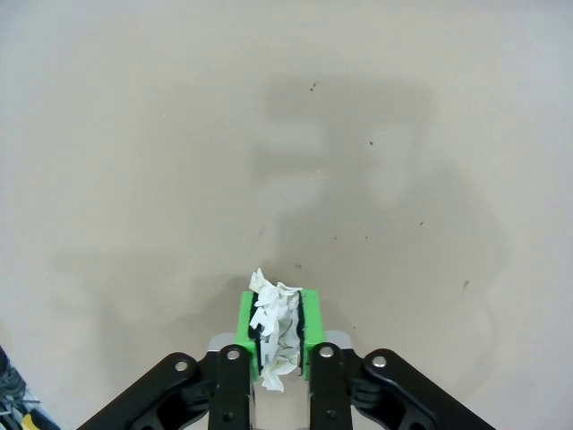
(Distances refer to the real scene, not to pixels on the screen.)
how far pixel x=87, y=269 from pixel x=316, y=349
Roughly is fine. roughly 157 mm
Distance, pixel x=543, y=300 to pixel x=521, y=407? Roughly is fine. roughly 90 mm
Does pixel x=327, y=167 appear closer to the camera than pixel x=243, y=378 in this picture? no
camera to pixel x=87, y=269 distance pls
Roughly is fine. About 179 mm from the camera.
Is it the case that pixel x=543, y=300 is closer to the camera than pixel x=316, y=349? no
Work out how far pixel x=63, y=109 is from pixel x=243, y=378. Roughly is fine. ~185 mm
